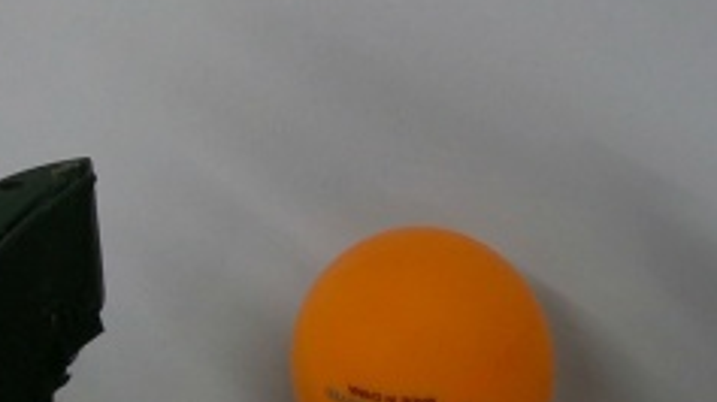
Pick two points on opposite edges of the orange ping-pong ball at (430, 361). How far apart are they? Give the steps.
Real size ≈ 3.8 cm
Edge pixels: (291, 361), (552, 361)
Size in pixels = 552 - 291 = 261 px
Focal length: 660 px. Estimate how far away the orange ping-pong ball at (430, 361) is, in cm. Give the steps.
Depth = focal length × real size / size in pixels = 660 × 3.8 / 261 = 9.6 cm
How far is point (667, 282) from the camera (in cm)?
12.7
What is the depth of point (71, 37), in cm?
17.2
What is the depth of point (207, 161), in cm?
14.8
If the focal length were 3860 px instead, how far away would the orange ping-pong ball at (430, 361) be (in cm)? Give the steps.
Depth = focal length × real size / size in pixels = 3860 × 3.8 / 261 = 56.2 cm
